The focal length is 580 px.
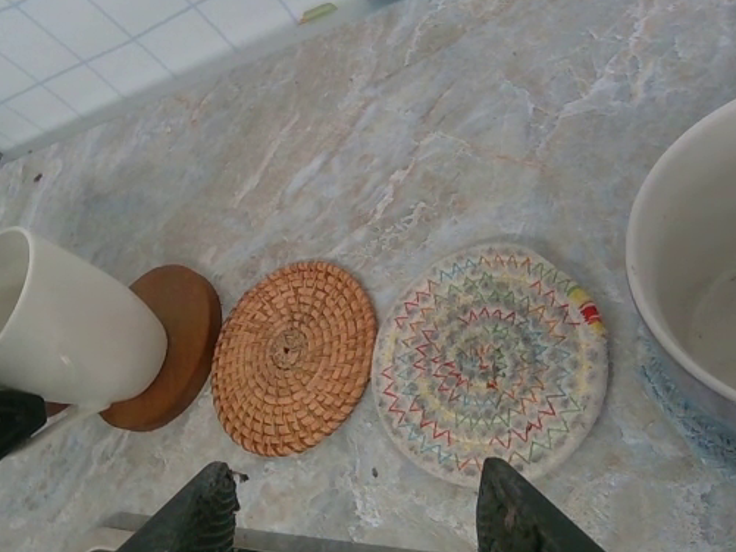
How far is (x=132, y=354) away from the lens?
31.9 cm

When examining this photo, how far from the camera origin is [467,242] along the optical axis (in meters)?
0.284

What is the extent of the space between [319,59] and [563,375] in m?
0.285

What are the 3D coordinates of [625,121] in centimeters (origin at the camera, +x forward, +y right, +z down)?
(26.8, 11.8, -7.1)

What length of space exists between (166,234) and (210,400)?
14.7cm

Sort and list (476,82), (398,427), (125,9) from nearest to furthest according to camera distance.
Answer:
1. (398,427)
2. (476,82)
3. (125,9)

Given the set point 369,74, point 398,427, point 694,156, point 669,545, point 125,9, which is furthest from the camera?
point 125,9

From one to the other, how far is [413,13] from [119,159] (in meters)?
0.287

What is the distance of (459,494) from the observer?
0.238 m

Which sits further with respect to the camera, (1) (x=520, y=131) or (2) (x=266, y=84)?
(2) (x=266, y=84)

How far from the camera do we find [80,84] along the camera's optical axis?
1.883ft

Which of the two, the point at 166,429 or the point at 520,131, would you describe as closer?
the point at 520,131

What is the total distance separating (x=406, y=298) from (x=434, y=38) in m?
0.175

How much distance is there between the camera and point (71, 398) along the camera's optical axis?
0.303m

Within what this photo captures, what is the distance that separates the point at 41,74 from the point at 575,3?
1.681 feet

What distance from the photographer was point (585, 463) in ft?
0.720

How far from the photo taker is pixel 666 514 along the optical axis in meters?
0.200

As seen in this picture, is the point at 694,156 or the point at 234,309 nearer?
the point at 694,156

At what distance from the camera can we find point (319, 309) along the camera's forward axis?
1.011 ft

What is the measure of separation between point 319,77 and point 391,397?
0.240 meters

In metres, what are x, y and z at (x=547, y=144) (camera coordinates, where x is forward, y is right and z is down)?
(0.284, 0.087, -0.064)

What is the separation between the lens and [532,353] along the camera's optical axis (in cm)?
24.0

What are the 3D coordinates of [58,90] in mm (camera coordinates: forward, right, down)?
(585, -324, -194)
